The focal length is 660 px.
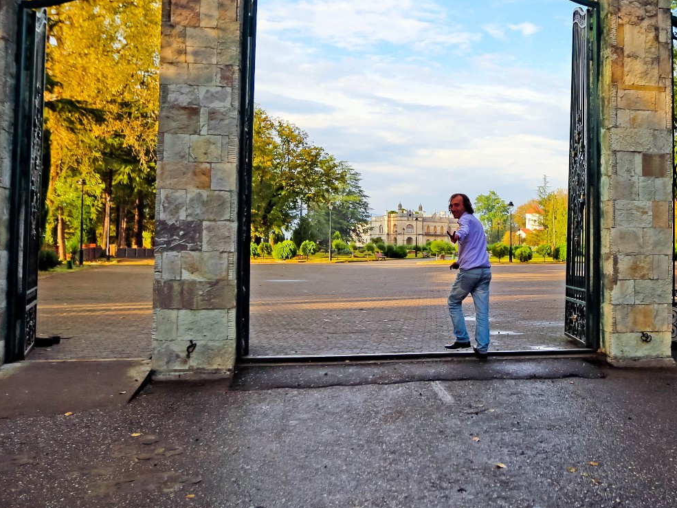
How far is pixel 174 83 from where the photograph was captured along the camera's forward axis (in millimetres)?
6932

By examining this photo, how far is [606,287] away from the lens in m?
7.08

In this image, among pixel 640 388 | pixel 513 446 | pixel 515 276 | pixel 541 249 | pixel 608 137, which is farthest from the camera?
pixel 541 249

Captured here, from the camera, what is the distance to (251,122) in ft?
23.5

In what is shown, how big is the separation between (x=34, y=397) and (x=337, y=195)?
46551 mm

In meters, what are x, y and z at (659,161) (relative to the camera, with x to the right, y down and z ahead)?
(3.62, -1.04, 6.91)

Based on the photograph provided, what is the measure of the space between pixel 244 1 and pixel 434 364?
4.34m

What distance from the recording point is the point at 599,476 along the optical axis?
12.5ft

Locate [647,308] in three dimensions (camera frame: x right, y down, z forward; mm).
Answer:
(3457, 616, 6923)

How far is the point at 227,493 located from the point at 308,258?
40244 mm

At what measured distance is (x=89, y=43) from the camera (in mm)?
15816

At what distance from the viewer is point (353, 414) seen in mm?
5445

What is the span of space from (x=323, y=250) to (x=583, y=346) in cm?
4506

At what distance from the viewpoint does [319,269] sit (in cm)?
3150

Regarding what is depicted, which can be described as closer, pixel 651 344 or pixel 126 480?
pixel 126 480

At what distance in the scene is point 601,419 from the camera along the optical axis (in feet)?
16.3

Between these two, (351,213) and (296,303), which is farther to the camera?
(351,213)

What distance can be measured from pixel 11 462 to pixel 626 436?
4.08 metres

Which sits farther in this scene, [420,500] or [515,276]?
[515,276]

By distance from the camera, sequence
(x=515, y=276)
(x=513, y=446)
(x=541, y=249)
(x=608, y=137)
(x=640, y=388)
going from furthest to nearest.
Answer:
(x=541, y=249) > (x=515, y=276) > (x=608, y=137) > (x=640, y=388) > (x=513, y=446)

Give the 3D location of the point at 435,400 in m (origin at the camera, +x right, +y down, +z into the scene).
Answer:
(0.87, 1.27, 5.75)

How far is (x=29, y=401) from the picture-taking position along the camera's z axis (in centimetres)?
622

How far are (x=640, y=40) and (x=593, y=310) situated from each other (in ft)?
10.3
